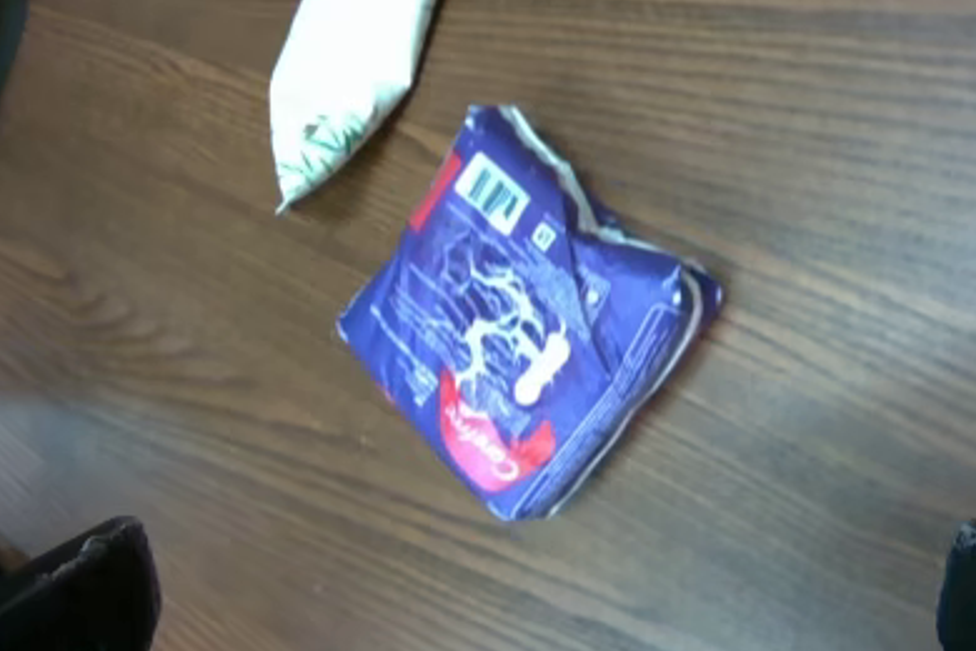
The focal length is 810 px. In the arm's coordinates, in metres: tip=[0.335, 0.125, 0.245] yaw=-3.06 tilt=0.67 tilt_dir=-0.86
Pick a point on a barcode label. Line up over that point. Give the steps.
Barcode label: pixel (486, 186)
Going straight down, the gripper lands at: (811, 410)
Error right in the picture ≈ -0.118 m
Error up in the picture ≈ 0.089 m
Picture right, in the arm's axes = (cos(yaw), sin(yaw)) = (cos(-3.06), sin(-3.06)) = (-0.997, -0.082)
Picture up, in the arm's axes = (-sin(yaw), cos(yaw)) = (0.082, -0.997)
Move = error right × picture right + error up × picture up = -0.118 × (-0.997, -0.082) + 0.089 × (0.082, -0.997) = (0.125, -0.079) m
Goal = tip + move = (0.335, 0.125) + (0.125, -0.079) = (0.460, 0.046) m
Length of the move = √(0.125² + (-0.079)²) = 0.148 m
Lined up before moving (within 0.02 m)? 0.148 ≥ 0.02, so no
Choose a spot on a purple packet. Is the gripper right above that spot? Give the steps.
Purple packet: pixel (519, 329)
Going straight down, the gripper lands at: (811, 410)
Error right in the picture ≈ -0.102 m
Error up in the picture ≈ 0.031 m
Picture right, in the arm's axes = (cos(yaw), sin(yaw)) = (cos(-3.06), sin(-3.06)) = (-0.997, -0.082)
Picture up, in the arm's axes = (-sin(yaw), cos(yaw)) = (0.082, -0.997)
Move = error right × picture right + error up × picture up = -0.102 × (-0.997, -0.082) + 0.031 × (0.082, -0.997) = (0.104, -0.023) m
Goal = tip + move = (0.335, 0.125) + (0.104, -0.023) = (0.439, 0.102) m
Length of the move = √(0.104² + (-0.023)²) = 0.107 m
Lined up (within 0.02 m)? 0.107 ≥ 0.02, so no
